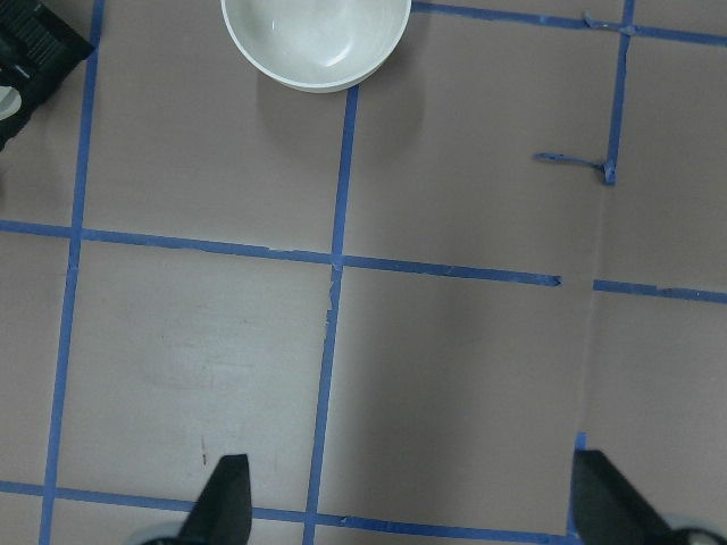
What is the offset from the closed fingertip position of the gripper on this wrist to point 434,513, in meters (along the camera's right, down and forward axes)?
(0.049, 0.165, 0.324)

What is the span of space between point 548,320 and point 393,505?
0.222m

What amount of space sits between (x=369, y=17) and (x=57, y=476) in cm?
50.6

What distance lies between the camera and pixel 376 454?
0.484m

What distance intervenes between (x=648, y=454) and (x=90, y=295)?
1.756ft

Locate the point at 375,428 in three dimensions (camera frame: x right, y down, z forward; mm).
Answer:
(6, 145, 484)

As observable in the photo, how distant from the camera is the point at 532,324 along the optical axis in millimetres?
483

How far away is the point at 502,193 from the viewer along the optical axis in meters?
0.483

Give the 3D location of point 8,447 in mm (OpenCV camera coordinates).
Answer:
(-331, 163, 481)

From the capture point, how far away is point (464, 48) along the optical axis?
0.483 metres

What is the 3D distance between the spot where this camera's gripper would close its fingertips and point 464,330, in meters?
0.332

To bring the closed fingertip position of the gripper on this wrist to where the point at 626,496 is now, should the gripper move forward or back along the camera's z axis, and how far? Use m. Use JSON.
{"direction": "back", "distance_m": 0.042}

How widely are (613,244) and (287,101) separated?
32.7 centimetres

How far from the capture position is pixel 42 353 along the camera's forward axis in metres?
0.481

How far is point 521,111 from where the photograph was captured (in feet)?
1.584

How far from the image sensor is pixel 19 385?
481 mm

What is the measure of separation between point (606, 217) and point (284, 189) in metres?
0.297

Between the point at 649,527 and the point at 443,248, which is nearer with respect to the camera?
the point at 649,527

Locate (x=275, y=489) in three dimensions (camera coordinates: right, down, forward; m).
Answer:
(-0.086, 0.201, 0.484)

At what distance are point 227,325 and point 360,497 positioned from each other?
20.1 cm

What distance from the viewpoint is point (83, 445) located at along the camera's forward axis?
48.2 cm

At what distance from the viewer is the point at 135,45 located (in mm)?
481

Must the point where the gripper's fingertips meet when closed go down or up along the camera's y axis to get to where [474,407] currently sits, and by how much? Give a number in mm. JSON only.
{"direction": "down", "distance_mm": 66}

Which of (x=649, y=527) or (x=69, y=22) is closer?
(x=649, y=527)

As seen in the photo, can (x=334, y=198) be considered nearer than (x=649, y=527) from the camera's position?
No
